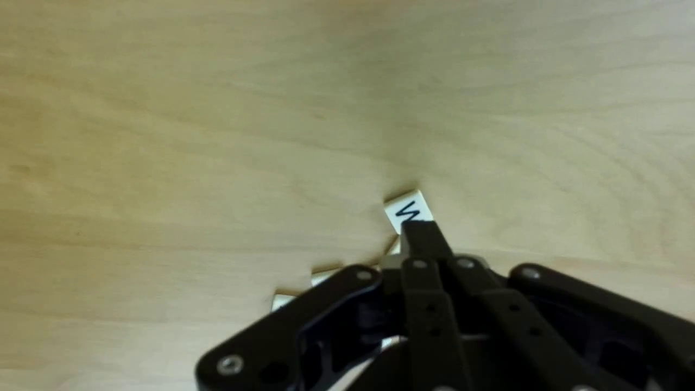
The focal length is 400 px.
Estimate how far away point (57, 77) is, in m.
0.153
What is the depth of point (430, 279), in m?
0.118
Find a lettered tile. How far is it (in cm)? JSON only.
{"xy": [406, 208], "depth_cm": 18.9}
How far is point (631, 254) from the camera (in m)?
0.214
